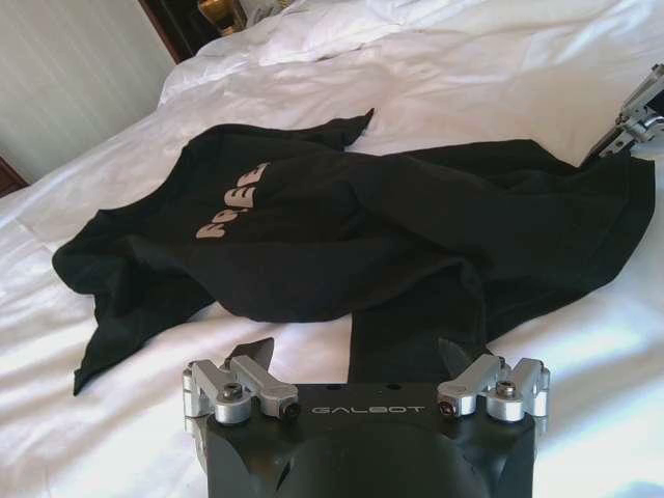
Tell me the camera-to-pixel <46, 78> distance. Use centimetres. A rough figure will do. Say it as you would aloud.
Two hundred eighty-nine centimetres
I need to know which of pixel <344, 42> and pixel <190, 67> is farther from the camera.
Pixel <190, 67>
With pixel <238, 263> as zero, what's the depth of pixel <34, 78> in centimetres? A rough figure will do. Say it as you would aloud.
Two hundred forty-nine centimetres
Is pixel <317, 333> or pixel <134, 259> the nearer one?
Pixel <317, 333>
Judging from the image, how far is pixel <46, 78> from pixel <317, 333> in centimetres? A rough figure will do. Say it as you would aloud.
Three hundred fifty-three centimetres
